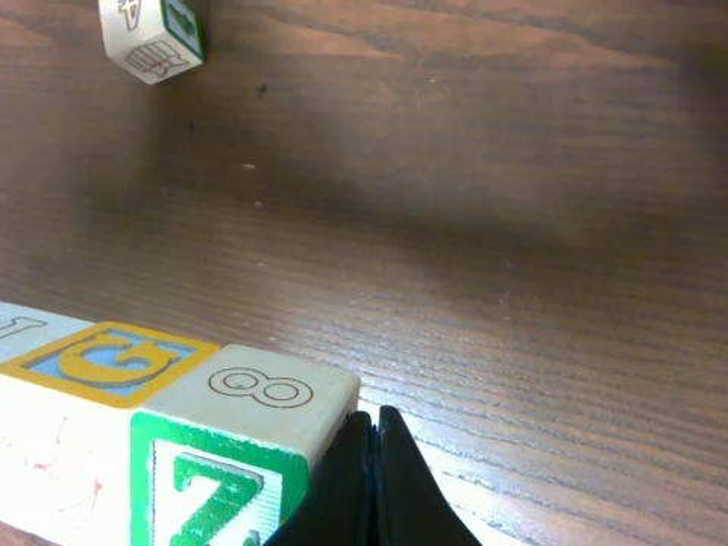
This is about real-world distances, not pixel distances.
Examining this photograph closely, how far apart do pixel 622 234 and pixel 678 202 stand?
21mm

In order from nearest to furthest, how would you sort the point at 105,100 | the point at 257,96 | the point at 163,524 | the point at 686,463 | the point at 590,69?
1. the point at 163,524
2. the point at 686,463
3. the point at 590,69
4. the point at 257,96
5. the point at 105,100

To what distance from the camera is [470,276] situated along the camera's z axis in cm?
18.5

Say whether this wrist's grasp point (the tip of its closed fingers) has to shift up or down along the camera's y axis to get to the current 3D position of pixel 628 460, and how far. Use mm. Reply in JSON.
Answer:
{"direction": "down", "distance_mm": 29}

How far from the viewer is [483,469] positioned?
177mm

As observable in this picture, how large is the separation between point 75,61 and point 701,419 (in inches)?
12.40

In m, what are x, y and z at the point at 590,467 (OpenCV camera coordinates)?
(0.077, 0.067, 0.168)

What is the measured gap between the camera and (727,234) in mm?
164

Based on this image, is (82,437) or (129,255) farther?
(129,255)

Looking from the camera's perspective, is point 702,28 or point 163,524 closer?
point 163,524

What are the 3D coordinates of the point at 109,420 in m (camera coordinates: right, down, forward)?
(-0.042, 0.024, 0.081)

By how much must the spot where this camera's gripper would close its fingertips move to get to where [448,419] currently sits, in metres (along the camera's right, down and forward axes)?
(0.032, 0.020, 0.087)

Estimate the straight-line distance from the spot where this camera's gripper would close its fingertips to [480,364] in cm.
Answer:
9.7

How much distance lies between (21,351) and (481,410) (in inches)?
5.60

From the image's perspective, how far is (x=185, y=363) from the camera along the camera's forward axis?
10.0 cm

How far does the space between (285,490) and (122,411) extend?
0.030 meters

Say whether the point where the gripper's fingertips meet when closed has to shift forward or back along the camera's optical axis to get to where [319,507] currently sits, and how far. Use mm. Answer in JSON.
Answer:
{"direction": "back", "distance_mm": 35}

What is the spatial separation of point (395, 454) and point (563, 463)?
0.123 meters

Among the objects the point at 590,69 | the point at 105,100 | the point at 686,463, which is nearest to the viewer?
the point at 686,463

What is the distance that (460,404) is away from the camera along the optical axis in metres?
0.182

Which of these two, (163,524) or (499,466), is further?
(499,466)

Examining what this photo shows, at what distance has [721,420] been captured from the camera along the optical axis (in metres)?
0.159

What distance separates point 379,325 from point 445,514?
0.442ft

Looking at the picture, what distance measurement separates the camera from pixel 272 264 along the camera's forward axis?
20.7 cm

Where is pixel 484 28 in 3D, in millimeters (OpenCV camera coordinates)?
(48, -97, 193)

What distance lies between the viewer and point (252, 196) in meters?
0.213

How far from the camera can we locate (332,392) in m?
0.094
